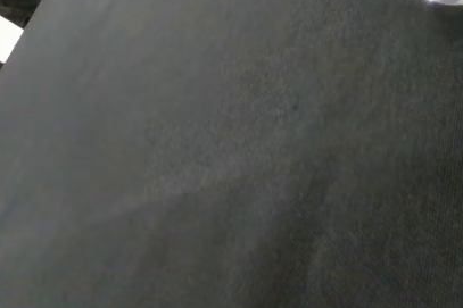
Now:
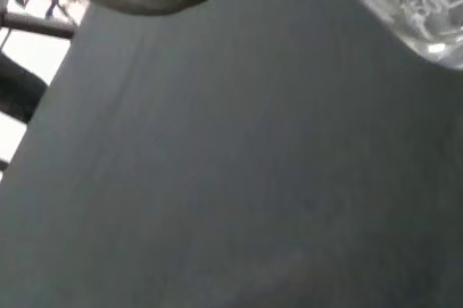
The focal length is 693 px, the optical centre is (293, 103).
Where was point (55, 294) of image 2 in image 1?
[34, 185]
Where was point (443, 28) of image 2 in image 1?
moved
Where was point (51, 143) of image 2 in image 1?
[42, 50]
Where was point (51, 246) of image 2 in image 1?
[34, 143]
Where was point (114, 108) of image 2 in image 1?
[100, 23]
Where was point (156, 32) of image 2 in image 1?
out of view
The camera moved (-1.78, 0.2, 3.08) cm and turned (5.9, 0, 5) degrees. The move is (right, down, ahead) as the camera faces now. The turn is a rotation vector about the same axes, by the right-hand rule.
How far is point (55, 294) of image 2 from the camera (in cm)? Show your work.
In image 1: (34, 185)
Lens distortion: small
Without the rotation = (34, 185) rotated by (-5.9, 0, -5) degrees = (40, 281)
Shift in x = 40 - 55 = -15 px
Pixels from centre = 40 - 293 = -253 px
Depth = (focal length * move right - pixels from centre * move ahead) / shift = (693 * (-1.78) - (-253) * 3.08) / (-15) = (-1233.54 - (-779.24)) / (-15) = -454.3 / (-15) = 30.3 cm
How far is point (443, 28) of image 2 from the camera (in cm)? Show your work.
In image 1: it moved, so can't triangulate
Depth ≈ 14.7 cm
